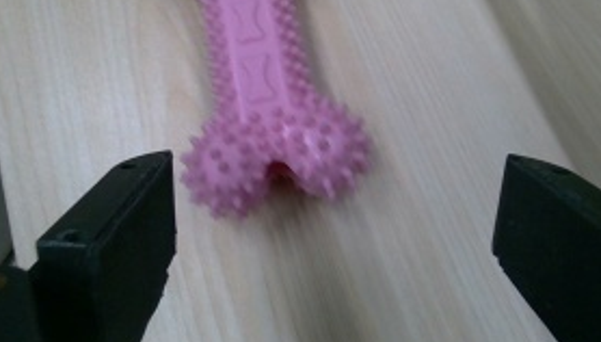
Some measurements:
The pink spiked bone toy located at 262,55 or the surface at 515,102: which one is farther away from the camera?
The surface at 515,102 sits farther back.
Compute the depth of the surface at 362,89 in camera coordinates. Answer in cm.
That's 17.2 cm.
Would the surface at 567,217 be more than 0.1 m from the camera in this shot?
No.
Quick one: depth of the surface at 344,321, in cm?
15.4 cm from the camera.
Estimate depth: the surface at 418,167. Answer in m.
I'd estimate 0.164 m.
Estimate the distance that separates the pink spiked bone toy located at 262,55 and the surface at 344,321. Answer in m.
roughly 0.089 m
